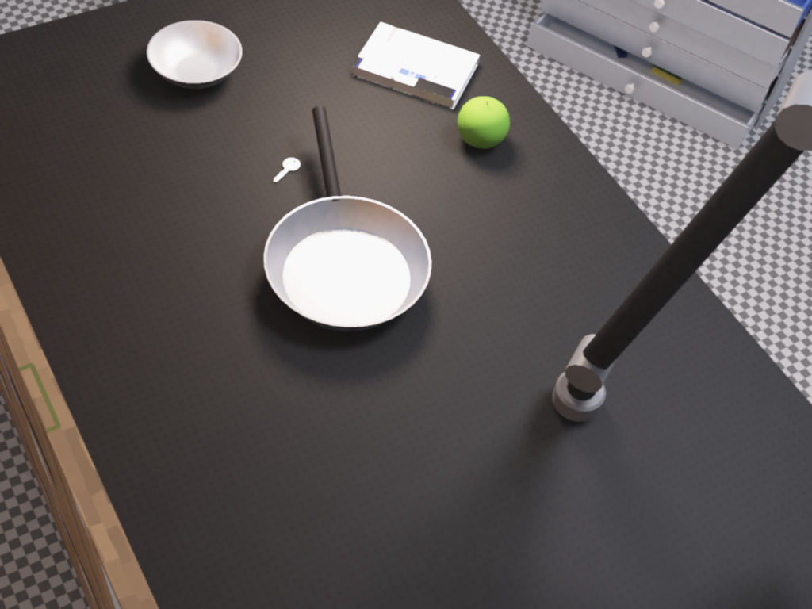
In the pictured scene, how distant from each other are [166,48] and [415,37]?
426mm

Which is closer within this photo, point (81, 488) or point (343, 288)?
point (81, 488)

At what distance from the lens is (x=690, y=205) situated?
3033 mm

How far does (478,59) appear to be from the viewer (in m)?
1.91

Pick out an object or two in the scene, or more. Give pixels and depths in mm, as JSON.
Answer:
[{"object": "pan", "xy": [346, 254], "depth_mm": 1631}, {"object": "key", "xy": [288, 167], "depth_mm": 1726}]

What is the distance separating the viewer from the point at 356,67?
1.85 meters

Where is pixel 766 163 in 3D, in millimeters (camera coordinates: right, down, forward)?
(347, -136, 1057)

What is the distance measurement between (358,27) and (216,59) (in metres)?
0.26

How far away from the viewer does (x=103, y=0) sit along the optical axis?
3.33 metres

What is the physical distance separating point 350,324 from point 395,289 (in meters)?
0.09

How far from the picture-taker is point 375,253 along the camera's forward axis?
5.374ft

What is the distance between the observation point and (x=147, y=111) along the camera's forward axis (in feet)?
5.83

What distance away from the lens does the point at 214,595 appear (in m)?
1.31

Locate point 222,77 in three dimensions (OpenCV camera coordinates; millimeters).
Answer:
(-297, -368, 1777)

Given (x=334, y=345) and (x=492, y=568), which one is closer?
(x=492, y=568)

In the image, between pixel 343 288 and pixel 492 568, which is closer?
pixel 492 568

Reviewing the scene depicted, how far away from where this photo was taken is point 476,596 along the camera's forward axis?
4.386 ft

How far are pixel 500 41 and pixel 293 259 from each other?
1963mm
